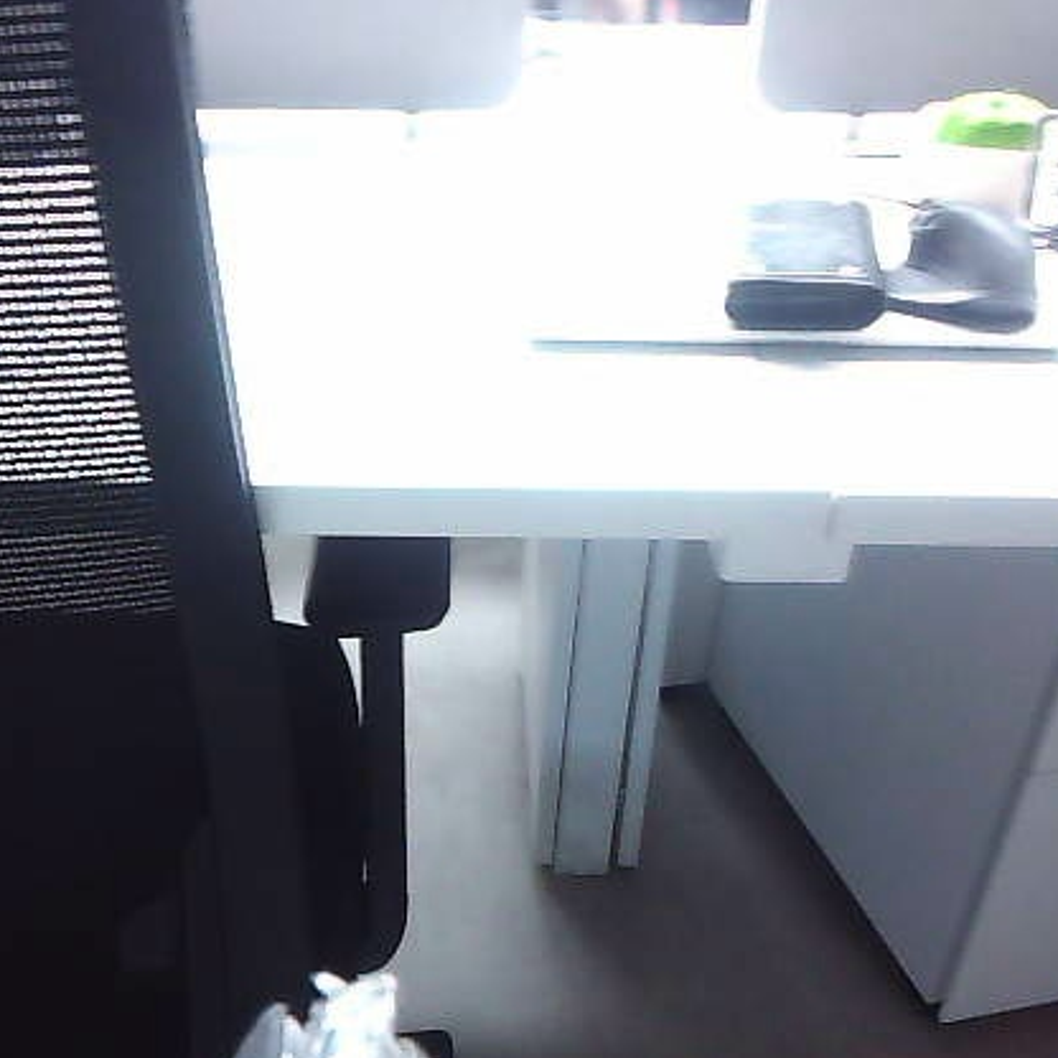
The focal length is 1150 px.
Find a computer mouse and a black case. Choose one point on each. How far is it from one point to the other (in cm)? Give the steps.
Computer mouse: at (967, 273), depth ≈ 67.5 cm
Black case: at (810, 278), depth ≈ 64.5 cm
Gap across the image ≈ 10.2 cm
Depth gap = 67.5 − 64.5 = 3.0 cm
Distance = √(gap across the image² + depth gap²) = √(10.2² + 3.0²) = 10.6 cm
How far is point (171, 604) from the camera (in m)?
0.490
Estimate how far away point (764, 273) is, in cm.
65.3
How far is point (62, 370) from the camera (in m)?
0.415
